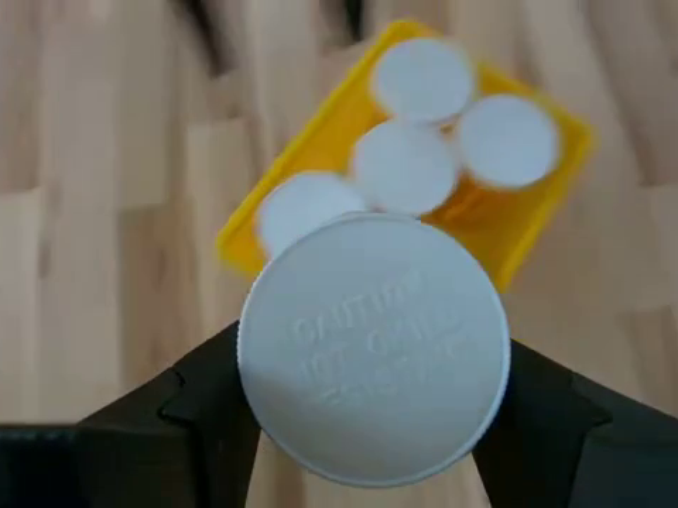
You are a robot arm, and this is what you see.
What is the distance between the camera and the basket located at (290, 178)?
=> roughly 19.3 centimetres
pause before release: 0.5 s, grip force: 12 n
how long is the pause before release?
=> 0.5 s
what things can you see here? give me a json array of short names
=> ["white-capped bottle", "yellow bin", "white-capped bottles in the bin", "black gripper fingers", "wooden surface"]
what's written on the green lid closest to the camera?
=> the lid's white, with raised lettering starting with "caution"
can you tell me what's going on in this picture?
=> a black gripper is holding a bottle with a white cap above a wooden surface, with a yellow bin of more white-capped bottles behind it.
